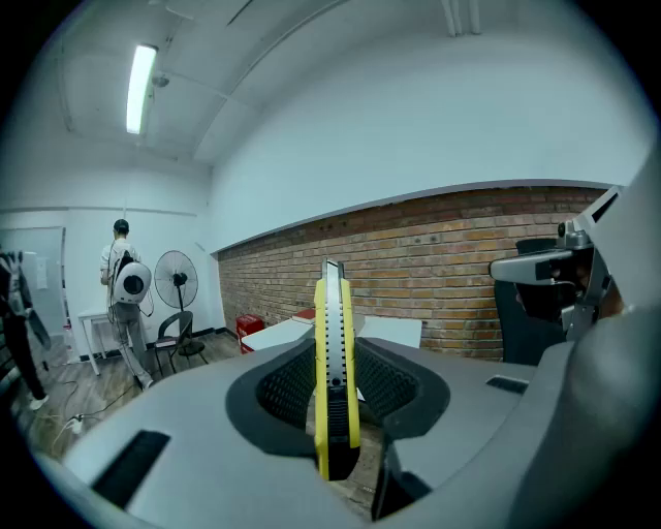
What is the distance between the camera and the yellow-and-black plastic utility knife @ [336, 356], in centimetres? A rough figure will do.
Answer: Roughly 10 centimetres
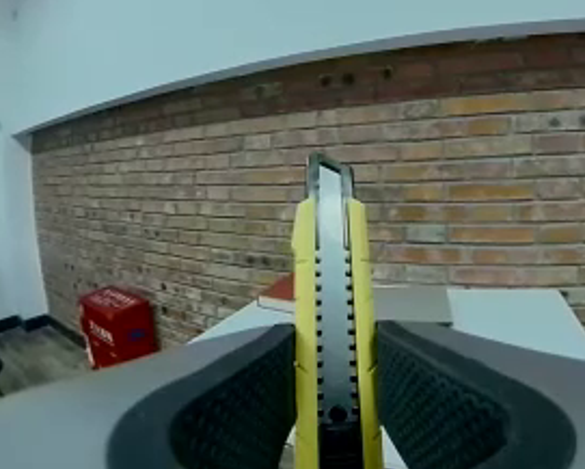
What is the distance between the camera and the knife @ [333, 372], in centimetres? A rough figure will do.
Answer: Roughly 11 centimetres
